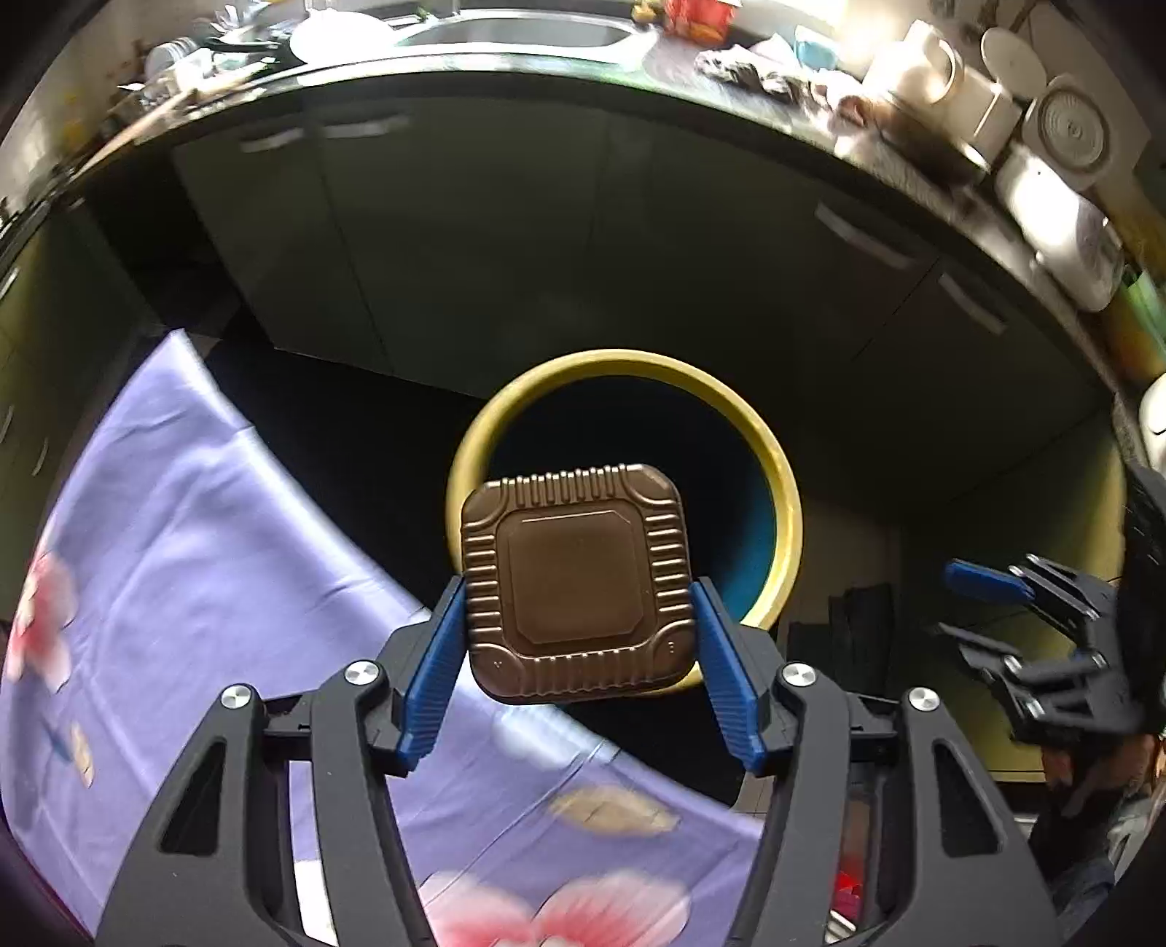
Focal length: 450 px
### Test: the brown ribbed square tray width greater than 10 centimetres? (yes/no)
No

### Give me the depth of the yellow-rimmed blue bin. Roughly is fine. Spell it out.
Twenty-nine centimetres

